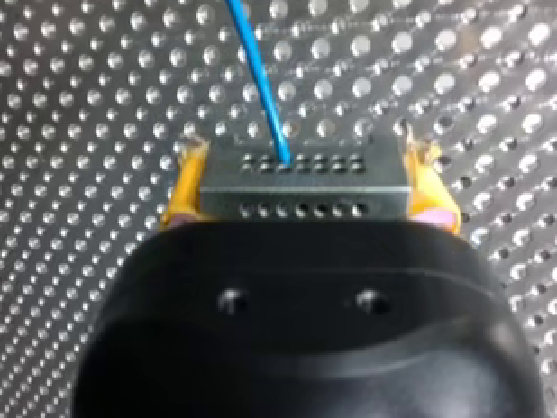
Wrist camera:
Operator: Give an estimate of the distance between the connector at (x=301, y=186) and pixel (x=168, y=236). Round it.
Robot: It comes to 4 centimetres.
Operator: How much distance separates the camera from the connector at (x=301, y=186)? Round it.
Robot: Looks like 12 centimetres.
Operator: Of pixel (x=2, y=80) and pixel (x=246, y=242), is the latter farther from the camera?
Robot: no
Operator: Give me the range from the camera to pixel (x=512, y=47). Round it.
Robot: It's about 25 centimetres away.
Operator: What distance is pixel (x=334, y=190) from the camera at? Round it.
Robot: 12 centimetres from the camera.
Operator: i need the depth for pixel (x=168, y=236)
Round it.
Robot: Roughly 9 centimetres from the viewpoint.
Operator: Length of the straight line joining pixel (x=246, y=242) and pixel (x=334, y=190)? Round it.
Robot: It comes to 3 centimetres.
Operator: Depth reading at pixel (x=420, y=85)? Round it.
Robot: 26 centimetres or so.
